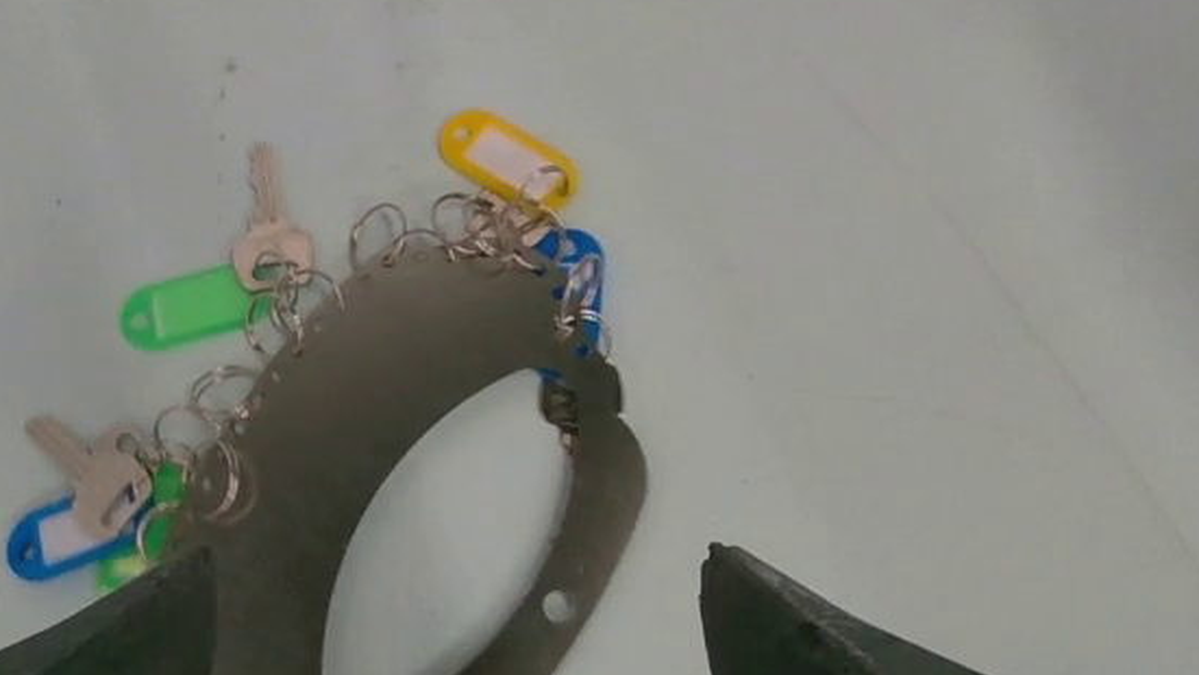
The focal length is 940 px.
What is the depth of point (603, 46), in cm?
30.5
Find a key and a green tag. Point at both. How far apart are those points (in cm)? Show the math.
Key: at (279, 238), depth ≈ 29.7 cm
Green tag: at (188, 308), depth ≈ 29.4 cm
Gap across the image ≈ 3.6 cm
Depth gap = 29.7 - 29.4 = 0.3 cm
Distance = √(gap across the image² + depth gap²) = √(3.6² + 0.3²) = 3.6 cm
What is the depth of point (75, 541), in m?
0.28
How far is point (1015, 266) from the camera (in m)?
0.28
